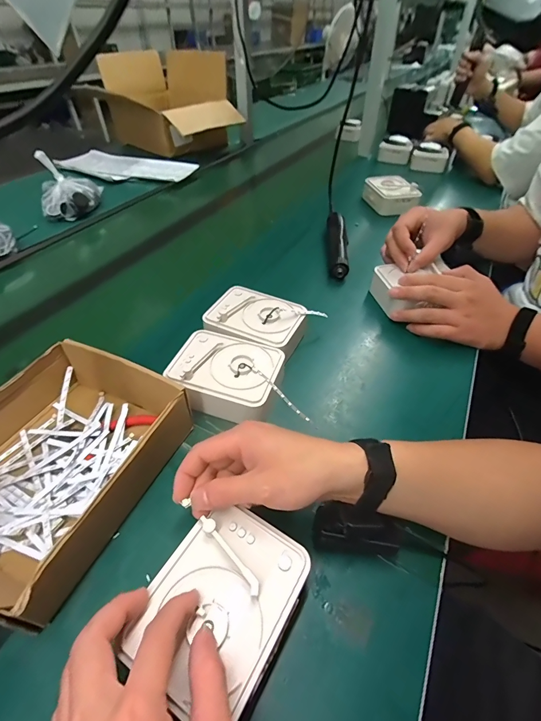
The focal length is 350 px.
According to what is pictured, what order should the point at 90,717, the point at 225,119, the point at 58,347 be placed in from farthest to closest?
the point at 225,119, the point at 58,347, the point at 90,717

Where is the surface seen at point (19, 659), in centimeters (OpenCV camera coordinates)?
(-18.6, 22.2, 26.0)

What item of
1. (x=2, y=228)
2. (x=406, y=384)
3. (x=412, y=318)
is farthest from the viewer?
(x=2, y=228)

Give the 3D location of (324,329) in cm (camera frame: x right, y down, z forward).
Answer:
(8.4, -4.8, 54.6)

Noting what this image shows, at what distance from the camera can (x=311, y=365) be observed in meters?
0.477

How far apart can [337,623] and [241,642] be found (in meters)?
0.086

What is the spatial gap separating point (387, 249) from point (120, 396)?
470 millimetres

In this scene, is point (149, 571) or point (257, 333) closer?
point (149, 571)

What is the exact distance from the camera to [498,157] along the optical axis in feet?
3.025

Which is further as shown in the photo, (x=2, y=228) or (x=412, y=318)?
(x=2, y=228)

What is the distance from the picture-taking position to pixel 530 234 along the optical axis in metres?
0.663

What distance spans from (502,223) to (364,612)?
70.4 centimetres

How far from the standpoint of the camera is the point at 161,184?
98.0 cm

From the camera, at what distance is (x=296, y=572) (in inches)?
10.70

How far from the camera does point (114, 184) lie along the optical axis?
3.303 feet

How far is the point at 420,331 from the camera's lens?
51.7cm

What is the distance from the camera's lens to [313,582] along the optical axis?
302 millimetres

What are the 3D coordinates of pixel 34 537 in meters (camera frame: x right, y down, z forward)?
(-0.212, 0.158, 0.313)

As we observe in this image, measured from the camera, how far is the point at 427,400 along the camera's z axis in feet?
1.458

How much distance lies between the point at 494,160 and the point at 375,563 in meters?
1.083

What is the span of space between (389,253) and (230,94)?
41.60 inches

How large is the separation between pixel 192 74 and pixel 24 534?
59.99 inches
